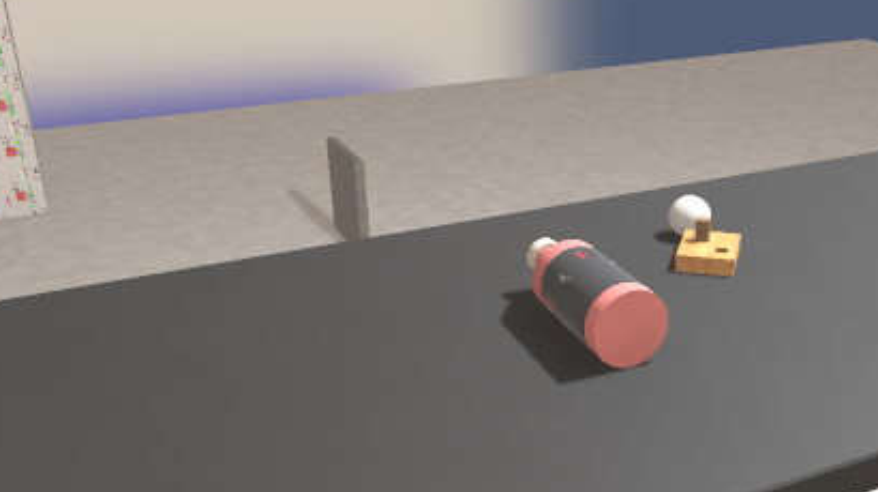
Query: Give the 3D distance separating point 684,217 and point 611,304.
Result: around 26.7 centimetres
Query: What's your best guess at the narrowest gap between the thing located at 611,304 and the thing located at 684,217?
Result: around 15.1 centimetres
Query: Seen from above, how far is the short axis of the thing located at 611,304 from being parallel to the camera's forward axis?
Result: around 72°
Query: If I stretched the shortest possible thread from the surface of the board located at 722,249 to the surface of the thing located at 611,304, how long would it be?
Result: around 9.7 centimetres
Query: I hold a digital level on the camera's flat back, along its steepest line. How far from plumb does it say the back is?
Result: around 21°
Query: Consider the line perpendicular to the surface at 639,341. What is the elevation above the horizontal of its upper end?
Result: around 0°
